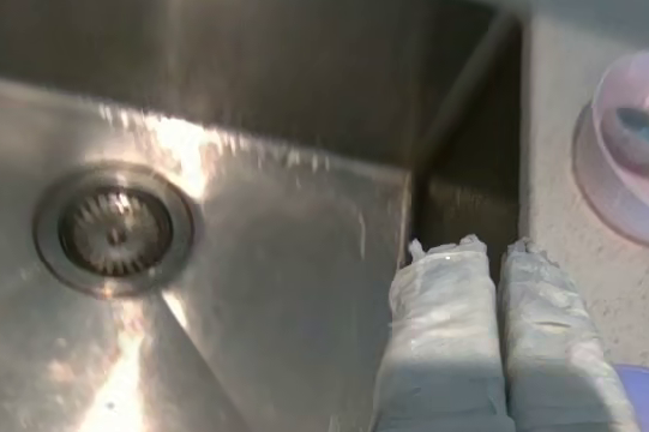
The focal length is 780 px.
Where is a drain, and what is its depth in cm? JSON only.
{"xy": [115, 221], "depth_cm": 64.4}
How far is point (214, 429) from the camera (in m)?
0.59
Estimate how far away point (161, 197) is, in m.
0.66
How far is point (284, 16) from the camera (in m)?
0.58
